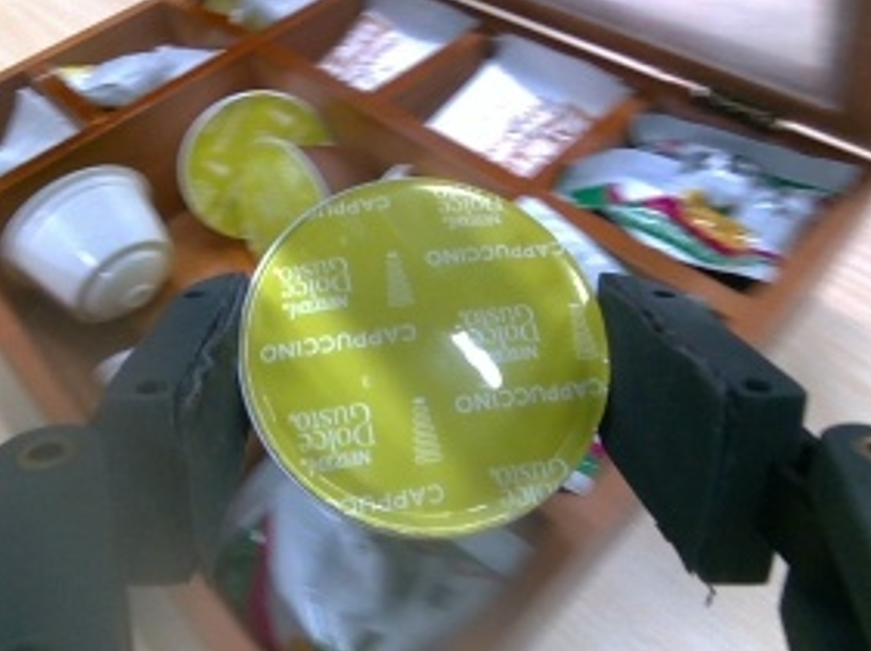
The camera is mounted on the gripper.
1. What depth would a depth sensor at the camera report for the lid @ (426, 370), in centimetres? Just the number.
8.3
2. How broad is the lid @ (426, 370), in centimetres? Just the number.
4.6
